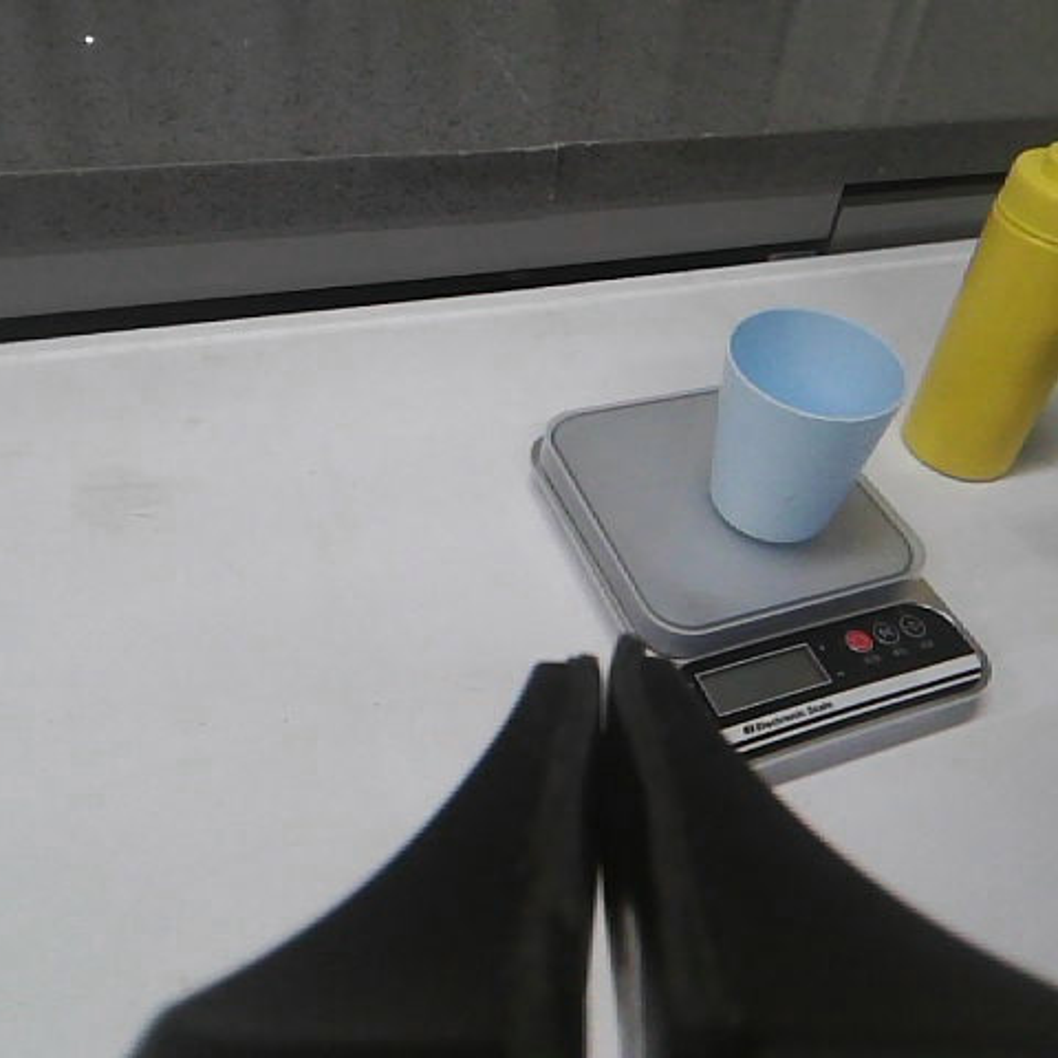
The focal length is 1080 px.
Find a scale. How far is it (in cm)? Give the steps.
Position in the image: (823, 651)
Opposite edges: (607, 406), (911, 734)
Size in pixels = √((911 − 607)² + (734 − 406)²) = 447 px
Physical size ≈ 20.7 cm
Distance = focal length × physical size / size in pixels = 1080 × 20.7 / 447 = 50.0 cm
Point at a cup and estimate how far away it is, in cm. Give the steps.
Position in the image: (812, 384)
Opposite edges: (780, 541), (828, 313)
Size in pixels = √((828 − 780)² + (541 − 313)²) = 233 px
Physical size ≈ 10.1 cm
Distance = focal length × physical size / size in pixels = 1080 × 10.1 / 233 = 46.8 cm
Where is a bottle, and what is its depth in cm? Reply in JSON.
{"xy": [1056, 232], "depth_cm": 48.5}
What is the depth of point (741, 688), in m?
0.439
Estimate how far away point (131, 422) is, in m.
0.537
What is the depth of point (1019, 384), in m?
0.540
